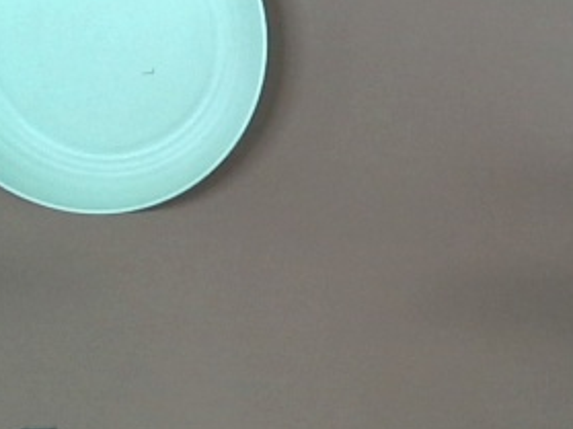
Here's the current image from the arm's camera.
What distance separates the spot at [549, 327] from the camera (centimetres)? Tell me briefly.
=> The camera is 54.6 centimeters from the spot at [549, 327].
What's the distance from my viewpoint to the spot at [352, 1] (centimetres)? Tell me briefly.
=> It's roughly 50.0 centimeters from the lens.
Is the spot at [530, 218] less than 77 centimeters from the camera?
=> yes
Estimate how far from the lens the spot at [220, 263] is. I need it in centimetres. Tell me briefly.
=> Around 55.7 centimeters.
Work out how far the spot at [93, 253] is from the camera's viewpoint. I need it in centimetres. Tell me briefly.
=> I'd estimate 56.5 centimeters.
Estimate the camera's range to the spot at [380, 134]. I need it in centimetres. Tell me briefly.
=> Maybe 52.1 centimeters.
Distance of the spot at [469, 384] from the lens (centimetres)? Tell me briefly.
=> 56.4 centimeters or so.
